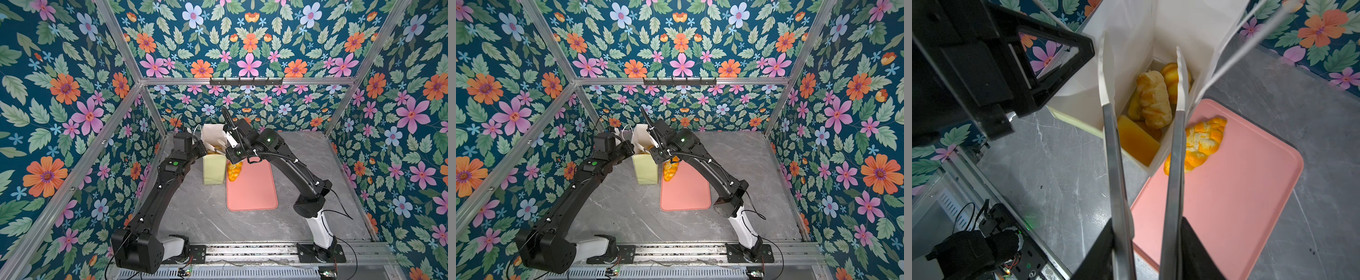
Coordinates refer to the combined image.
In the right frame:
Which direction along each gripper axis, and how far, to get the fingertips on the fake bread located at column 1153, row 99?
0.6in to the right, then 0.7in up, then 8.1in forward
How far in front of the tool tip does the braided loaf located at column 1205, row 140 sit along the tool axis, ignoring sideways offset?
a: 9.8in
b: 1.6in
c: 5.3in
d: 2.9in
a
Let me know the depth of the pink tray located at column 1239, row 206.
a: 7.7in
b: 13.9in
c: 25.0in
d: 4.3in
b
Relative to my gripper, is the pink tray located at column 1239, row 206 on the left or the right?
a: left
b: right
b
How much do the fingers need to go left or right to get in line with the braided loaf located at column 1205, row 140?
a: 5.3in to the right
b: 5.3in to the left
a
